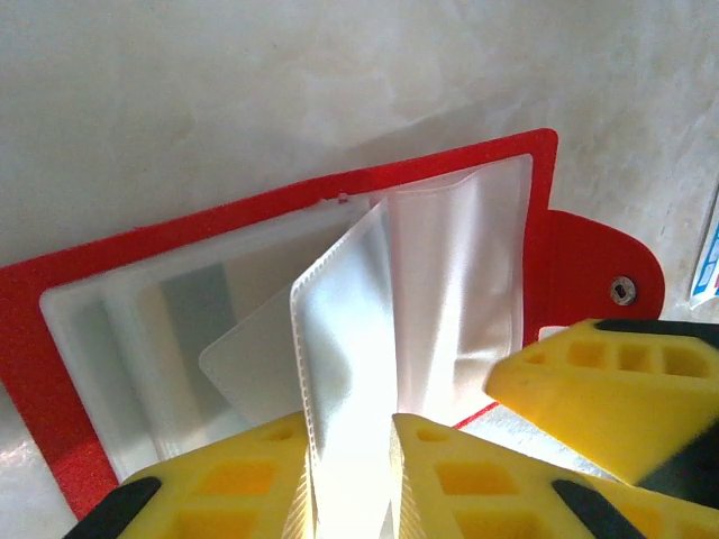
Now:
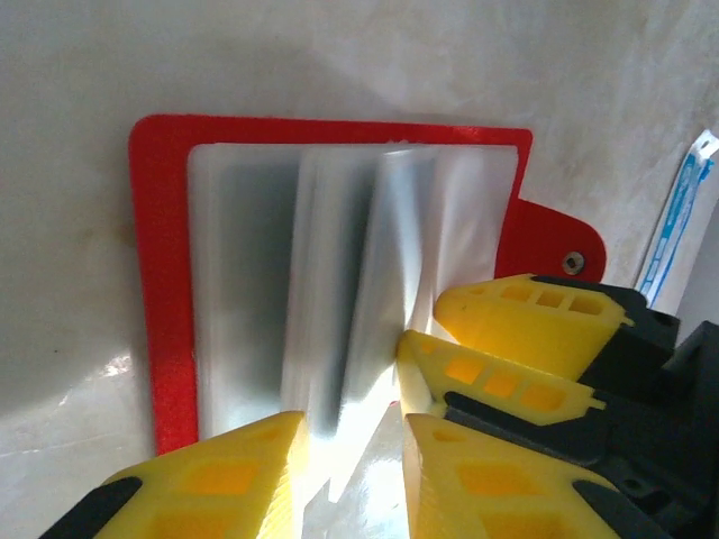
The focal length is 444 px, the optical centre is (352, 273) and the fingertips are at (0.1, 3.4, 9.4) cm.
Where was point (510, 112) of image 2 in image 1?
[489, 112]
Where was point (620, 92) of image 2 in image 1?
[645, 40]
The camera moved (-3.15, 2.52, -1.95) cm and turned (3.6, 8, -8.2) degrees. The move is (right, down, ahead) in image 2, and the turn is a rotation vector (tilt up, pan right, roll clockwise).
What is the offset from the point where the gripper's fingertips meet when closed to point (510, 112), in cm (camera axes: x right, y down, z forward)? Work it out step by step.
In image 1: (489, 112)
Lens distortion: small
Corrected for the turn = (489, 112) rotated by (-3.6, -8, 8.2) degrees = (440, 163)
Shift in x = 440 − 510 = -70 px
Pixels from centre = 440 − 352 = 88 px
Depth = (focal length × move right − pixels from centre × move ahead) ÷ shift = (444 × (-3.15) − 88 × (-1.95)) ÷ (-70) = (-1398.6 − (-171.6)) ÷ (-70) = -1227 ÷ (-70) = 17.5 cm
Right of the camera = (x − centre x) × depth ÷ focal length = (510 − 352) × 17.5 ÷ 444 = 6.2 cm
Down from the camera = (y − centre y) × depth ÷ focal length = (112 − 273) × 17.5 ÷ 444 = -6.3 cm
From the fingertips = (right, down, depth) − fingertips = (6.2, -6.3, 17.5) − (0.1, 3.4, 9.4) = (6.1, -9.7, 8.1) cm
Between the fingers? no
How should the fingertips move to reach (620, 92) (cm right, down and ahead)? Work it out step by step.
In image 1: (645, 40)
Lens distortion: small
Corrected for the turn = (645, 40) rotated by (-3.6, -8, 8.2) degrees = (581, 126)
Shift in x = 581 − 620 = -39 px
Pixels from centre = 581 − 352 = 229 px
Depth = (focal length × move right − pixels from centre × move ahead) ÷ shift = (444 × (-3.15) − 229 × (-1.95)) ÷ (-39) = (-1398.6 − (-446.55)) ÷ (-39) = -952.05 ÷ (-39) = 24.4 cm
Right of the camera ≈ 15.0 cm
Down from the camera ≈ -10.1 cm
From the fingertips = (right, down, depth) − fingertips = (15.0, -10.1, 24.4) − (0.1, 3.4, 9.4) = (14.9, -13.5, 15.0) cm
Between the fingers? no
